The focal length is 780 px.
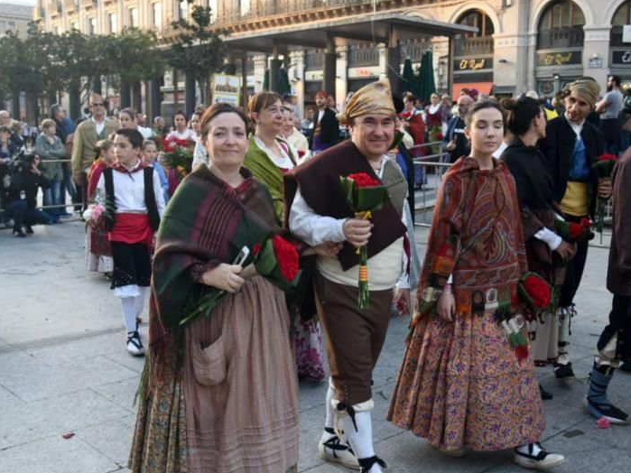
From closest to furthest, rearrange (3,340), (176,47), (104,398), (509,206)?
(509,206), (104,398), (3,340), (176,47)

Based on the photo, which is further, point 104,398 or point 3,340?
point 3,340

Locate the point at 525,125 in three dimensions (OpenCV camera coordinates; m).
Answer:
(1.25, -0.66, 4.59)

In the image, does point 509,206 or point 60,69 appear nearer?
point 509,206

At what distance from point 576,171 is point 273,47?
20856mm

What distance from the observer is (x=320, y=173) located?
3585mm

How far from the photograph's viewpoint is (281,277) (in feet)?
11.1

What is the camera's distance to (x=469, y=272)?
3.85 m

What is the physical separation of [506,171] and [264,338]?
1.54 m

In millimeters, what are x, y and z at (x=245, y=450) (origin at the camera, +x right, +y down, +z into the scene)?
(-298, 925, 3358)

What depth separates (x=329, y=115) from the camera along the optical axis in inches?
295

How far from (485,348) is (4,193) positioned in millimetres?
11086

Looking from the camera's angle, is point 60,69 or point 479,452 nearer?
point 479,452

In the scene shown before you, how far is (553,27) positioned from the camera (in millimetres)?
31809

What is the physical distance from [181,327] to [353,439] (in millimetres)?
988

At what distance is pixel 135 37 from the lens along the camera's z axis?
4583 centimetres

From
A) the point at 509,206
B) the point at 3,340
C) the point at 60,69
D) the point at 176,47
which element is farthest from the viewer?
the point at 60,69

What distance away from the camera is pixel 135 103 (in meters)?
55.9

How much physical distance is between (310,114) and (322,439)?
12.0 metres

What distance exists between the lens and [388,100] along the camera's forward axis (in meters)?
3.62

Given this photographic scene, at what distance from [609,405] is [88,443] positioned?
3.00m

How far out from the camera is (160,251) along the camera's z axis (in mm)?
3259

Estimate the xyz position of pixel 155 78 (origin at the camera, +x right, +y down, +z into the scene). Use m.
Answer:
(-10.05, -10.01, 50.98)
